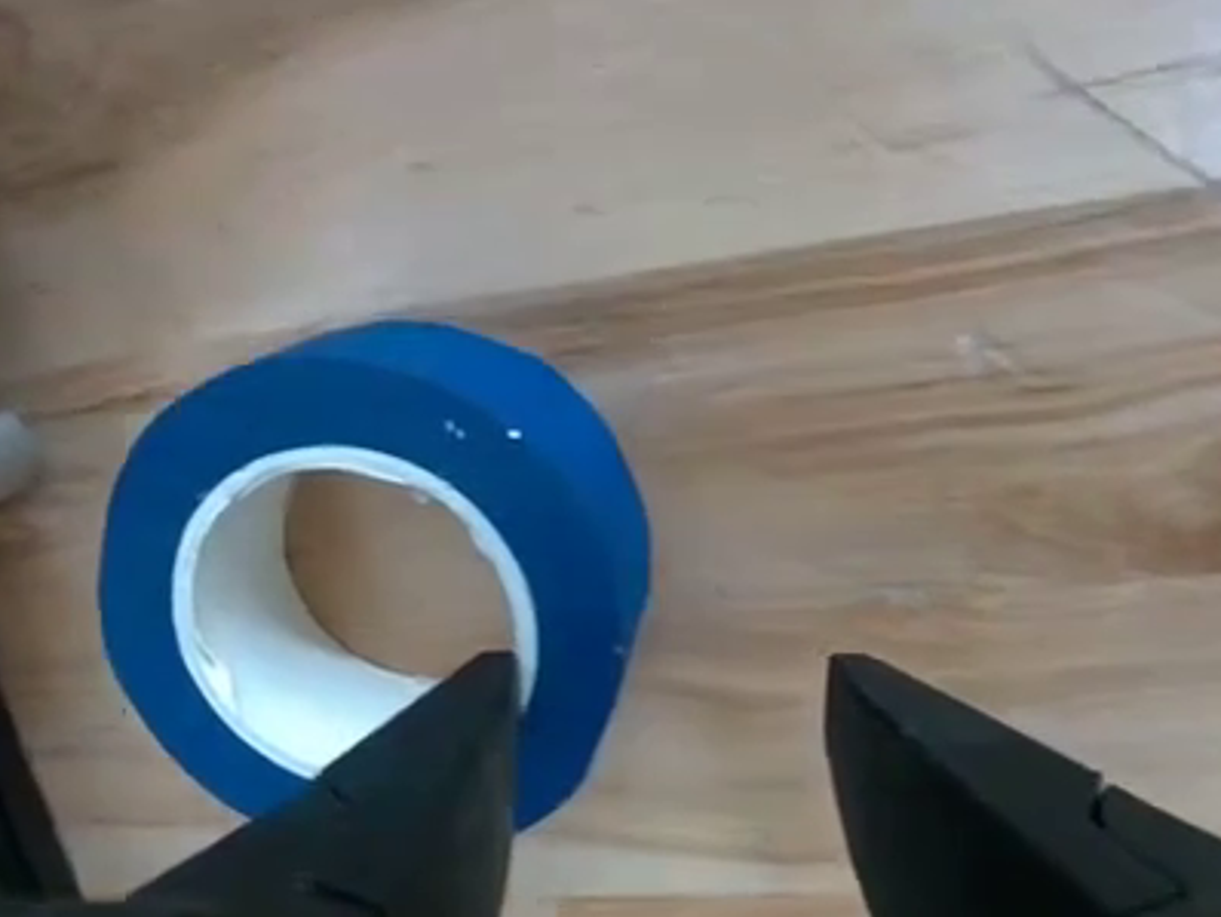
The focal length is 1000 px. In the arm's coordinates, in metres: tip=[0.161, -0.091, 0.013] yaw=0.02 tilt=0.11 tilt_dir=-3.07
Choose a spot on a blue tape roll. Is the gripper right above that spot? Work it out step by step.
Blue tape roll: pixel (378, 599)
Spot straight below the gripper: (672, 615)
Offset right in the picture ≈ -0.041 m
Offset up in the picture ≈ -0.001 m
Picture right, in the arm's axes = (cos(yaw), sin(yaw)) = (cos(0.02), sin(0.02)) = (1.000, 0.020)
Picture up, in the arm's axes = (-sin(yaw), cos(yaw)) = (-0.020, 1.000)
Move = offset right × picture right + offset up × picture up = -0.041 × (1.000, 0.020) + (-0.001) × (-0.020, 1.000) = (-0.041, -0.002) m
Target = tip + move = (0.161, -0.091) + (-0.041, -0.002) = (0.120, -0.093) m
Length of the move = √((-0.041)² + (-0.002)²) = 0.041 m
Lined up (within 0.02 m)? 0.041 ≥ 0.02, so no
